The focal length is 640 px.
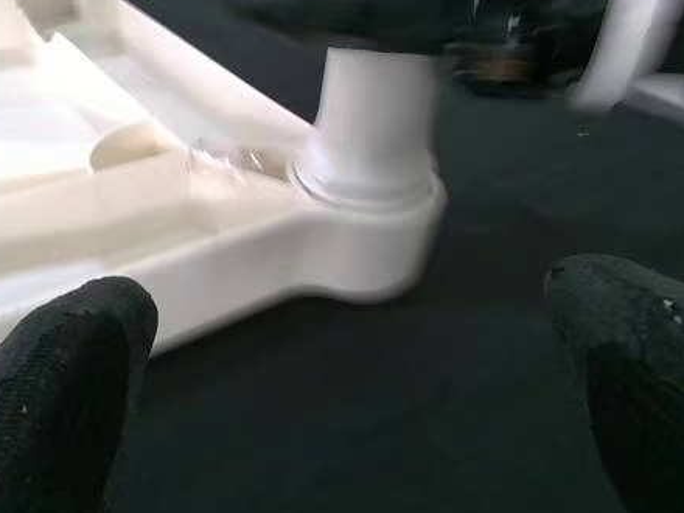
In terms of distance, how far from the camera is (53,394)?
0.216 feet

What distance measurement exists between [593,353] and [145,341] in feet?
0.201

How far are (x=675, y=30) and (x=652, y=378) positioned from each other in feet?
0.348

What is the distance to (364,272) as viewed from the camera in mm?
214

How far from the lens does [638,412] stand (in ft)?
0.250

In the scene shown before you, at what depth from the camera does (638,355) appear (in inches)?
2.99

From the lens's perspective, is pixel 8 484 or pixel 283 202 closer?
pixel 8 484

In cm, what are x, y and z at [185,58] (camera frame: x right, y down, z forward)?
(-7.6, -9.5, 29.9)

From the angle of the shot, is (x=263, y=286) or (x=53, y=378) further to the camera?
(x=263, y=286)

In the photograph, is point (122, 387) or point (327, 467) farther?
point (327, 467)

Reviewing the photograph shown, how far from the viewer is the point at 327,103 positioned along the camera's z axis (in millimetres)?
197

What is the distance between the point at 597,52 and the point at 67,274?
0.527 ft

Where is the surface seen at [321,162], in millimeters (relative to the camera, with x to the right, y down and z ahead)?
(-7, -30, 205)

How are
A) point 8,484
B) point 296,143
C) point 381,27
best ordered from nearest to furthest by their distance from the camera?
point 8,484
point 381,27
point 296,143

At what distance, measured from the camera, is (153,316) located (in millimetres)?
96

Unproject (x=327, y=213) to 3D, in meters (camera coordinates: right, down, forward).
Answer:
(-0.005, -0.014, 0.204)

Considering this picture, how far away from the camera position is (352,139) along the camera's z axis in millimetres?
195

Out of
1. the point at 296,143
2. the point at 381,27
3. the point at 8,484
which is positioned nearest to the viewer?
the point at 8,484

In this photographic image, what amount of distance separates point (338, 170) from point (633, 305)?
13.2 cm

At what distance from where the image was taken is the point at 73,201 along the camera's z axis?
0.652 ft

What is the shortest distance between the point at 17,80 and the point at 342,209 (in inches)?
7.88

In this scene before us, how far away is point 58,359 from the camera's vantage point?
2.70 inches
